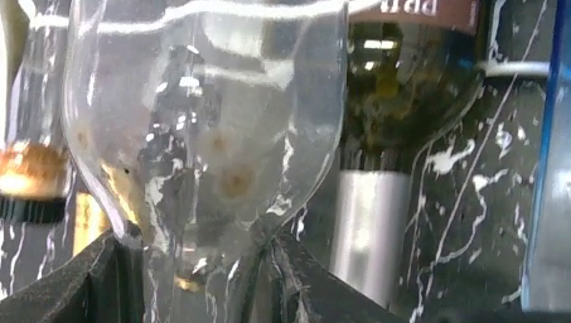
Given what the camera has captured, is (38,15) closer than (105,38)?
No

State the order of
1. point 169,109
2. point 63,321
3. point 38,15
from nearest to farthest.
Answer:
1. point 63,321
2. point 169,109
3. point 38,15

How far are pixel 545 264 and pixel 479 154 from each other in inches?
2.05

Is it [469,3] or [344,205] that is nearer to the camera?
[469,3]

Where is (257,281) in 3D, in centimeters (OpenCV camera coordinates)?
(-0.7, 2.7, 12.3)

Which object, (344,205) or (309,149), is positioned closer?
(309,149)

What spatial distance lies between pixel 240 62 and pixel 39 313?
6.8 cm

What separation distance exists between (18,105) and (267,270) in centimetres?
12.9

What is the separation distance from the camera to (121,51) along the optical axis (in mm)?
119

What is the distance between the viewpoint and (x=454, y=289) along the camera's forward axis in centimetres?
24.7

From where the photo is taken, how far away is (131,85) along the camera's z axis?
118 mm

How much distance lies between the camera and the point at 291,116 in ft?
0.42

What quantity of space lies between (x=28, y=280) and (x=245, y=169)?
0.38 m

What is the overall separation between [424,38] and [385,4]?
0.02m

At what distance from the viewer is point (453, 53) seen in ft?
0.67

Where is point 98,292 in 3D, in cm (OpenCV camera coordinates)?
(-3.4, 2.4, 9.6)

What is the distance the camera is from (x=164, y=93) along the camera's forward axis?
4.60 inches

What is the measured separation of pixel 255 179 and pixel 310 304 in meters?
0.04

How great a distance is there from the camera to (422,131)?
21.7 cm

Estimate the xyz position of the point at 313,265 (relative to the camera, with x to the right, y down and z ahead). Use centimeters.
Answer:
(0.5, 2.1, 11.2)

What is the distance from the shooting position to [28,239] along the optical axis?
1.437ft

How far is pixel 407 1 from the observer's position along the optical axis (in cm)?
19.5

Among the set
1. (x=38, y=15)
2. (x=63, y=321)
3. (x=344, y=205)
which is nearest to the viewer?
(x=63, y=321)
